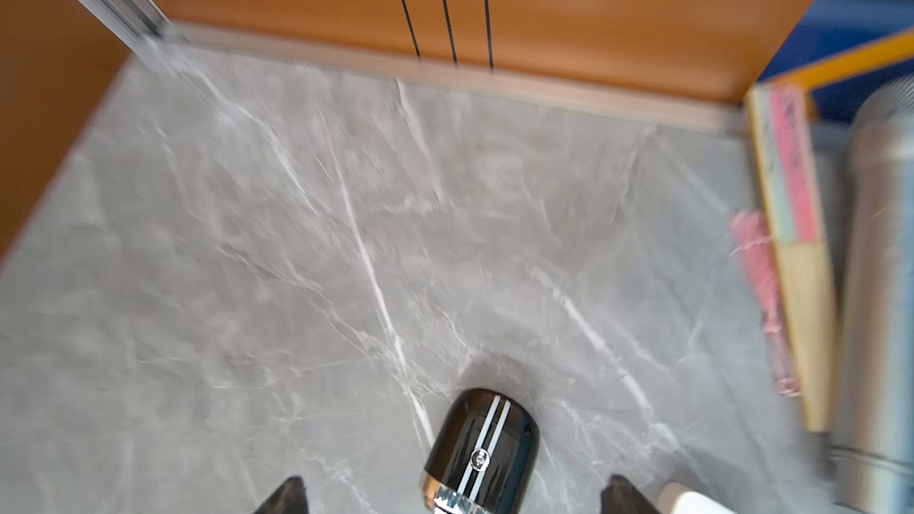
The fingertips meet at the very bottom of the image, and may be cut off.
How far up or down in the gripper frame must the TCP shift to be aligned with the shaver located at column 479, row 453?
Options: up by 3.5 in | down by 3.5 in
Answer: down by 3.5 in
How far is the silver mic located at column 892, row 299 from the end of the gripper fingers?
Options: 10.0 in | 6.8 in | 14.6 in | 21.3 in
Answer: 10.0 in
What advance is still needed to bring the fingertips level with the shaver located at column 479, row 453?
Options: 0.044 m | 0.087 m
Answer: 0.087 m
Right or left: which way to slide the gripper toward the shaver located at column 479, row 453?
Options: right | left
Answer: right
